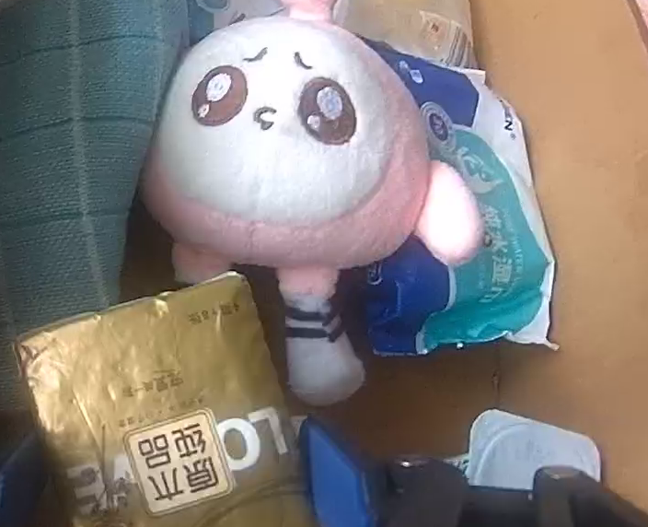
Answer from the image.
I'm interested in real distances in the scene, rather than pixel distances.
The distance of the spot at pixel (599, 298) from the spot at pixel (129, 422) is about 19.8 cm.
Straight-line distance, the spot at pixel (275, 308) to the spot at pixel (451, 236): 6.7 cm.
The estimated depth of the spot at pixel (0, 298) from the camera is 17.9 cm.
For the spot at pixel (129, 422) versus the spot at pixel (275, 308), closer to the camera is the spot at pixel (129, 422).
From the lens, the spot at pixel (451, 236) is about 21.8 cm away.
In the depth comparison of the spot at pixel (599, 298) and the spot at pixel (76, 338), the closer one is the spot at pixel (76, 338).
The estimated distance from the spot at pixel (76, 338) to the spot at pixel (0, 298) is 6.4 cm.
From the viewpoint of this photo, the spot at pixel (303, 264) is 21.9 cm away.
